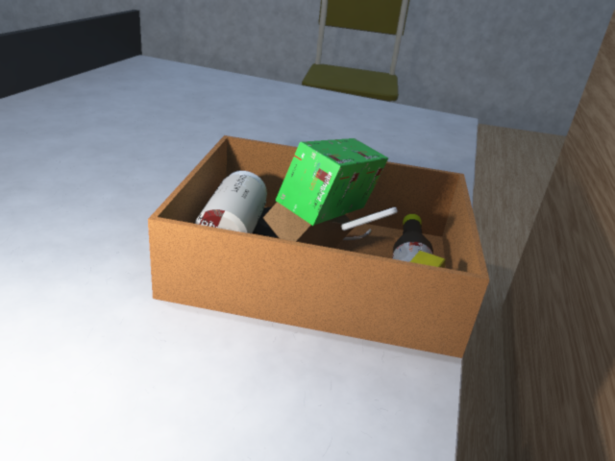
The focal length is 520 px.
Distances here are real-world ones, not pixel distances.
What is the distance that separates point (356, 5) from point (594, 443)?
2207 millimetres

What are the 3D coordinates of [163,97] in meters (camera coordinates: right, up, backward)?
(-0.385, 0.356, -1.387)

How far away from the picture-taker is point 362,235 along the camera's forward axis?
85.5 centimetres

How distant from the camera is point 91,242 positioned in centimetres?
77.0

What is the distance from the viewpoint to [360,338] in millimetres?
650

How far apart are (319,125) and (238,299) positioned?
0.771 m

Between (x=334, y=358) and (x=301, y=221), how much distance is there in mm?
187

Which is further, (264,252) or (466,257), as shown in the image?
(466,257)

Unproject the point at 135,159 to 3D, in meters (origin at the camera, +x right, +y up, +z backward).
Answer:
(-0.344, 0.141, -1.033)

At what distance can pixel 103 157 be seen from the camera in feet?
3.363

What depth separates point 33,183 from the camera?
905 mm

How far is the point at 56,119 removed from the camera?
1.173 m

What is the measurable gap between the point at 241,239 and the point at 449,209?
40.6cm

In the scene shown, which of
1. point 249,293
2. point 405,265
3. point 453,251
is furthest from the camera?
point 453,251

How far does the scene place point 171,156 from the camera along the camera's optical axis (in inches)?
42.00

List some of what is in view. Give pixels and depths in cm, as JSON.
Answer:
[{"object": "jar", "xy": [235, 204], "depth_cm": 71.1}, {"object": "box", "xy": [330, 179], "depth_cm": 63.5}]

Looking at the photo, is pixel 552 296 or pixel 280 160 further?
pixel 552 296

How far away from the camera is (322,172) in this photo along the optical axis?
639 mm
